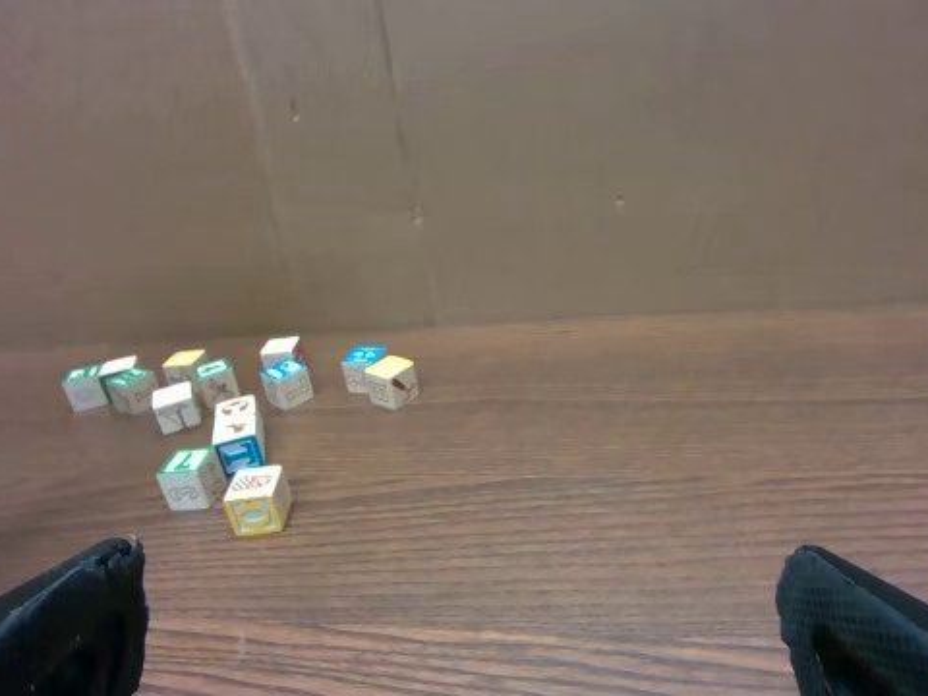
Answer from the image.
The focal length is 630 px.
### How far are the tips of the gripper jaws from the lettered block at (238, 437)? Answer in a sentence.
The lettered block at (238, 437) sits 38.6 cm from the gripper's fingertips.

